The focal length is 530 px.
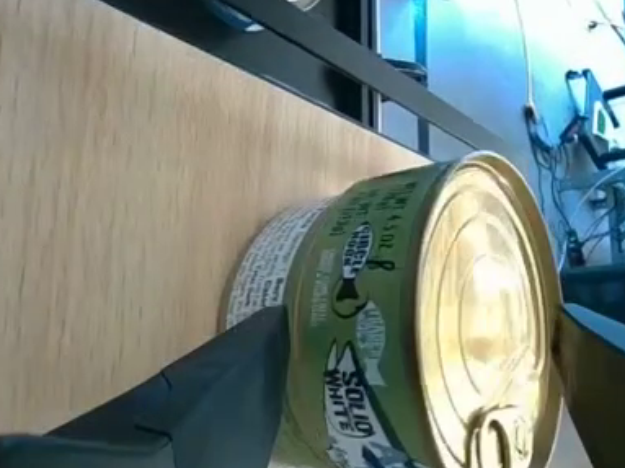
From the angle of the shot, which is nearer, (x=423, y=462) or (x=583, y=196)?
(x=423, y=462)

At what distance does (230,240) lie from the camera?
153mm

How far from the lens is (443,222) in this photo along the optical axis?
0.377ft

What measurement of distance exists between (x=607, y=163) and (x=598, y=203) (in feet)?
0.934

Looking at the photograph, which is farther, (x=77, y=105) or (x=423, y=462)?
(x=77, y=105)

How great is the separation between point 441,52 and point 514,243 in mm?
2271

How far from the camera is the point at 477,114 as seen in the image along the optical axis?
2348mm

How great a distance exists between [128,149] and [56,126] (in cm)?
1.6

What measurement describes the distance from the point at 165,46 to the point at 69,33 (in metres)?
0.024

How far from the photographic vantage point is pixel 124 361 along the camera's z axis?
131 millimetres

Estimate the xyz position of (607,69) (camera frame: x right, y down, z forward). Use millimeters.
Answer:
(2052, -1149, 3445)

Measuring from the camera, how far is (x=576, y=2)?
340.8 cm

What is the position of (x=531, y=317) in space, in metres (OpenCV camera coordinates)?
(0.059, 0.023, 0.137)

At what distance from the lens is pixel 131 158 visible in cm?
13.7

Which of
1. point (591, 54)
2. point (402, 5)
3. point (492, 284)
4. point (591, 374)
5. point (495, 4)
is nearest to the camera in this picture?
point (591, 374)

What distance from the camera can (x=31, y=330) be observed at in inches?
4.69

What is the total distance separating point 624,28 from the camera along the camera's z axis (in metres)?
3.510

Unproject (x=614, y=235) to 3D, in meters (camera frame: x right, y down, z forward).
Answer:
(1.717, 0.009, 2.819)

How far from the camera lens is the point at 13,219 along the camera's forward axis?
0.119m

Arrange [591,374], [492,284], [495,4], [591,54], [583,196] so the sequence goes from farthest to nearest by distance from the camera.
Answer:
1. [591,54]
2. [583,196]
3. [495,4]
4. [492,284]
5. [591,374]

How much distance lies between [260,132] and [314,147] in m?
0.021

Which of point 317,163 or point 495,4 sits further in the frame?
point 495,4
